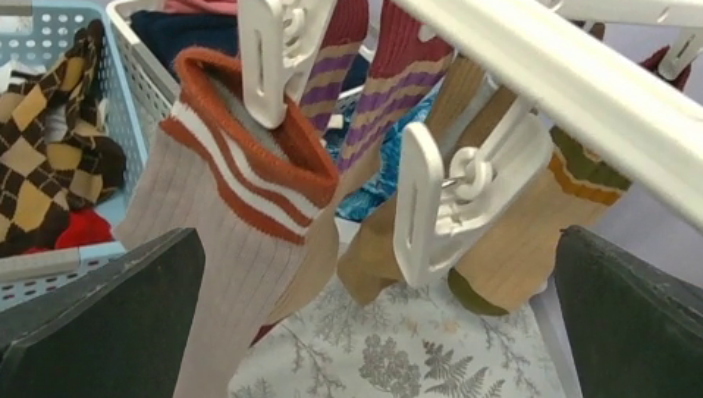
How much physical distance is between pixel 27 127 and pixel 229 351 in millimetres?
378

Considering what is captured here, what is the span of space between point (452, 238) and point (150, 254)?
0.069 m

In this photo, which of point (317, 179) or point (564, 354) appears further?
point (564, 354)

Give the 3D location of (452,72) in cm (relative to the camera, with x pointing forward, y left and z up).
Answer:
(35.6, -5.8, 7.2)

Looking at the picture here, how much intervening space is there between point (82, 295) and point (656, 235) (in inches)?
22.54

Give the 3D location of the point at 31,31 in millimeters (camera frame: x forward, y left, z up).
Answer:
(625, 314, 165)

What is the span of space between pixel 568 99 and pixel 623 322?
4.4 cm

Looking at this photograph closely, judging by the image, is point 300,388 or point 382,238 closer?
point 382,238

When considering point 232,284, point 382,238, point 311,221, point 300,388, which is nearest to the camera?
point 311,221

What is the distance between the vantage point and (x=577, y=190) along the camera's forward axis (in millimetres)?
479

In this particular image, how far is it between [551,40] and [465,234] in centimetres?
5.0

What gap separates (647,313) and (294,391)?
0.487 m

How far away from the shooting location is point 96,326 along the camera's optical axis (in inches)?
3.89

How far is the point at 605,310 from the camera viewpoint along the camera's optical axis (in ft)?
0.377

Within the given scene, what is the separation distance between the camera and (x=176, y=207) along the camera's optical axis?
10.70 inches

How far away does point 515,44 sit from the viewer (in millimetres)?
128

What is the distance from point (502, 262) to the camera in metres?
0.568

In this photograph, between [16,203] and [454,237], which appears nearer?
[454,237]

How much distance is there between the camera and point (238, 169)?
21.2cm

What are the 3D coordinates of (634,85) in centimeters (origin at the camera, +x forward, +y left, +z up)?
(11.7, -5.4, 2.1)

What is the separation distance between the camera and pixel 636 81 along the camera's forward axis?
0.386 ft

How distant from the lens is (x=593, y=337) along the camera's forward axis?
0.121m

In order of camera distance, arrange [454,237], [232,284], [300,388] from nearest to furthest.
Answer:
1. [454,237]
2. [232,284]
3. [300,388]
